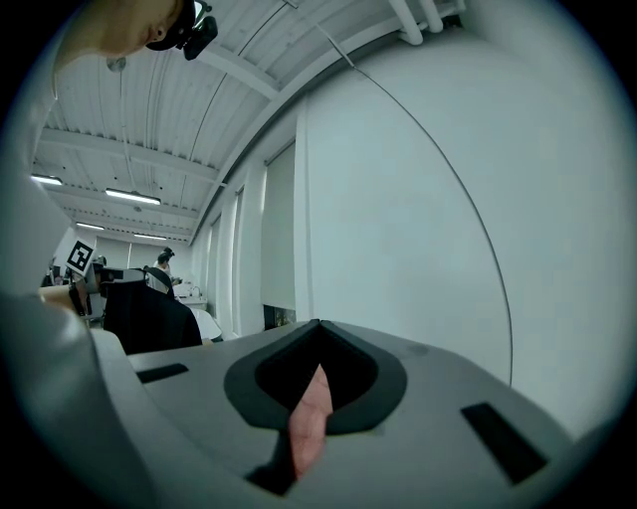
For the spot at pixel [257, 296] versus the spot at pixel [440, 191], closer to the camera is the spot at pixel [440, 191].
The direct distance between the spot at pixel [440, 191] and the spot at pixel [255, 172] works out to 1.79 meters.
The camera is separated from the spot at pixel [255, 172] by 1.56 meters.
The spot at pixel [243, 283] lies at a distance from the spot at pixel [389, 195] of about 1.36 meters.
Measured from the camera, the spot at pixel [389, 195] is 0.52 meters away.
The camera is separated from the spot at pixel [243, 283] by 1.30 meters.
